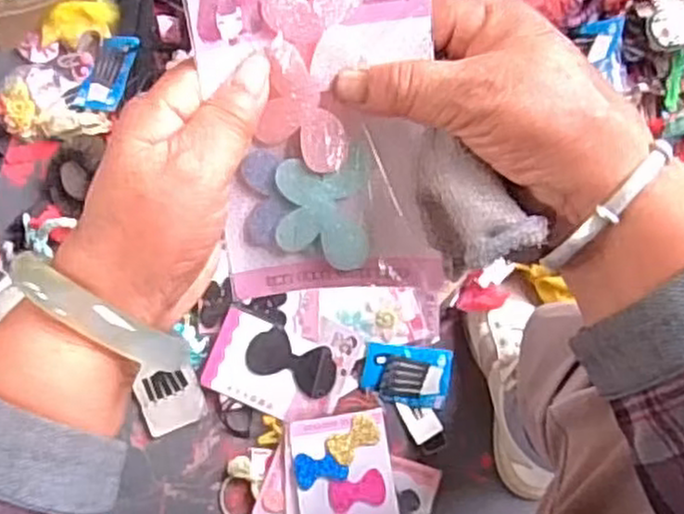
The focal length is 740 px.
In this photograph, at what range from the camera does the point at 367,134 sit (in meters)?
0.30

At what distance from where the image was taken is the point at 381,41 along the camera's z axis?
289mm

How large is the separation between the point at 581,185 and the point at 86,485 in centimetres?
20.8

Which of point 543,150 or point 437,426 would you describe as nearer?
point 543,150

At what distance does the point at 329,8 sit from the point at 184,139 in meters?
0.08

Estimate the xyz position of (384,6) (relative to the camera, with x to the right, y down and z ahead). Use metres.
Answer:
(0.016, -0.097, 0.285)

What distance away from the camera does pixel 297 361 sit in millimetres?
750

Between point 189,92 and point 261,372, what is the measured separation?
513mm

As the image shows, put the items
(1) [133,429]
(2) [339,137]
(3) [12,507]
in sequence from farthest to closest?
1. (1) [133,429]
2. (2) [339,137]
3. (3) [12,507]

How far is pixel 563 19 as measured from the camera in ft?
2.62

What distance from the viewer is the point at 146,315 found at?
267mm

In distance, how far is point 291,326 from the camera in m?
0.75

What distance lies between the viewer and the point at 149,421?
0.76m

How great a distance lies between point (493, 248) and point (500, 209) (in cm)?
1.5

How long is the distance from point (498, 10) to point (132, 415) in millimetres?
614

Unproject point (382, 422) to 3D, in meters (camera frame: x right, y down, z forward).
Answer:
(0.039, 0.166, 0.758)

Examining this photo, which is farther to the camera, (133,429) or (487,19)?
(133,429)

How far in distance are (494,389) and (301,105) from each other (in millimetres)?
525

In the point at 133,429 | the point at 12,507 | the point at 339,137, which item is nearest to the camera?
the point at 12,507

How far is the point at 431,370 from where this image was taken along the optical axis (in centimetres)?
77.6

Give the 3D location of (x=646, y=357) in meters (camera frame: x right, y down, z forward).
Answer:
(0.109, 0.036, 0.275)

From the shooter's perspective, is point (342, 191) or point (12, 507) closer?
point (12, 507)

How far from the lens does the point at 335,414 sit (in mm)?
764
